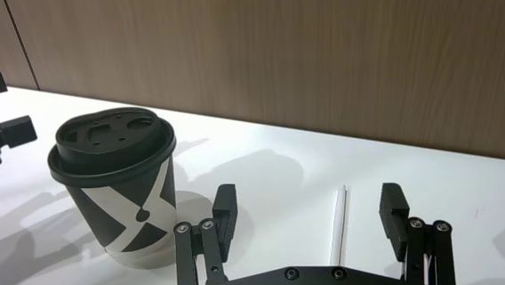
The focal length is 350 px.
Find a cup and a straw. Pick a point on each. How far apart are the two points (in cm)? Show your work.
Cup: at (120, 175), depth ~ 23.4 cm
Straw: at (340, 222), depth ~ 32.0 cm
Gap across the image ~ 17.0 cm
Depth gap = 32.0 - 23.4 = 8.6 cm
Straight-line distance = sqrt(gap across the image**2 + depth gap**2) = sqrt(17.0**2 + 8.6**2) = 19.1 cm
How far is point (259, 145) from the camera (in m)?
0.43
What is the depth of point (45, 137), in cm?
46.3
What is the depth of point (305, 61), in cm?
41.7
